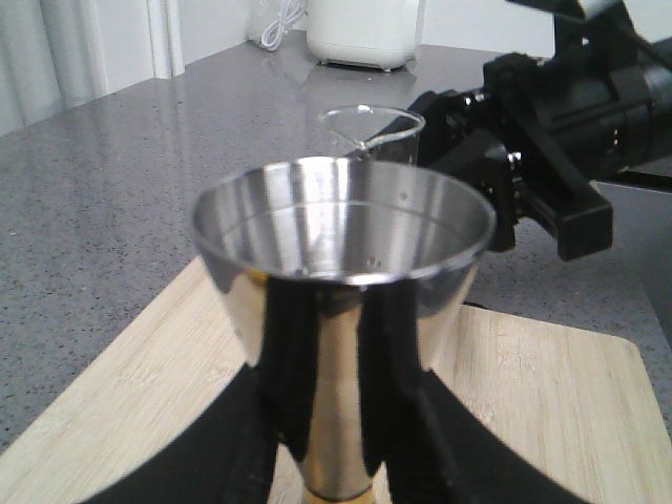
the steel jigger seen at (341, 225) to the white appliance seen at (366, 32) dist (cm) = 89
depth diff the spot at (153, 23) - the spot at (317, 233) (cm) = 67
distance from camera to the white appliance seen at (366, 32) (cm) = 92
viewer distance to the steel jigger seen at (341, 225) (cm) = 11
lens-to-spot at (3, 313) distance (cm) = 31
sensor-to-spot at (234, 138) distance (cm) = 61
